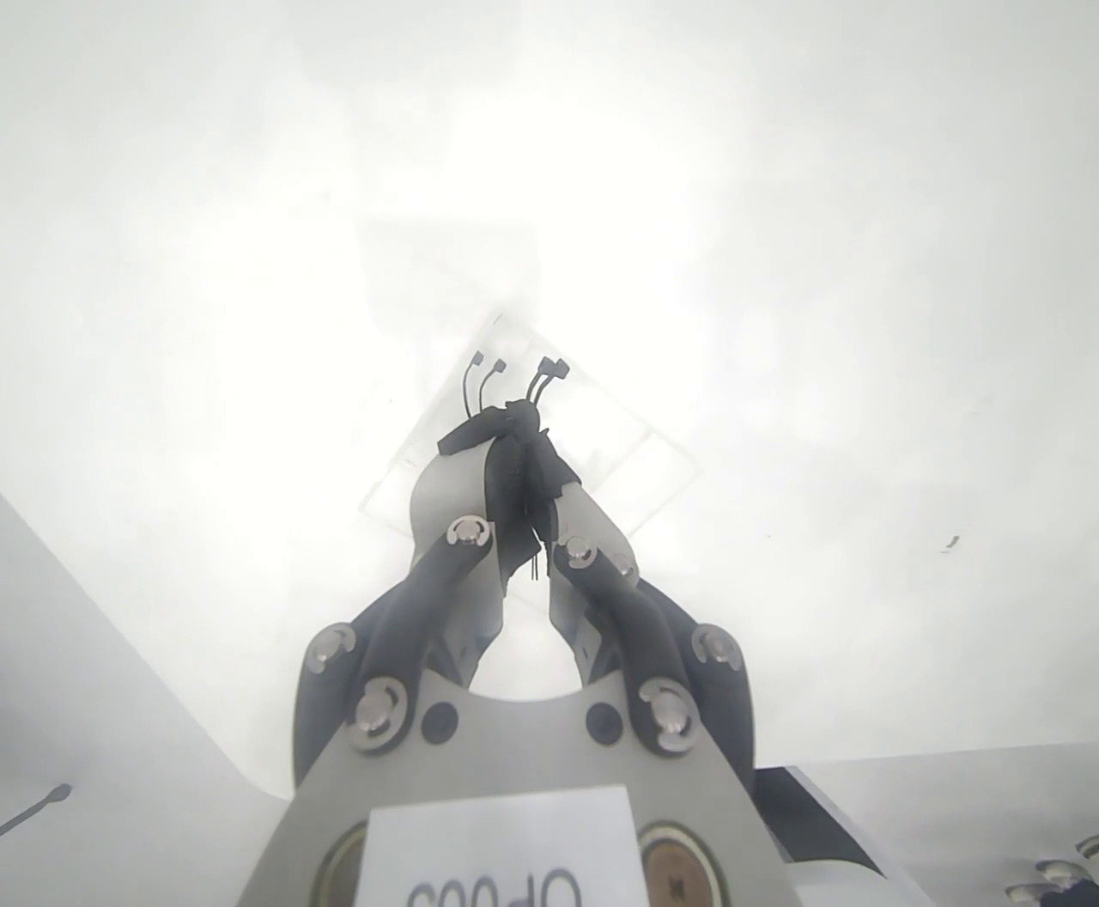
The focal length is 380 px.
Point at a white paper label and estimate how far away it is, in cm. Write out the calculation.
Location: (559, 849)
Opposite edges: (365, 846), (637, 846)
Apparent size = 637 - 365 = 272 px
Actual size ≈ 3.5 cm
Distance = focal length × actual size / apparent size = 380 × 3.5 / 272 = 4.9 cm
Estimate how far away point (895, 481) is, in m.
0.193
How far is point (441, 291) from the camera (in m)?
0.157
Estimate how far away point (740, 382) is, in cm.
17.3
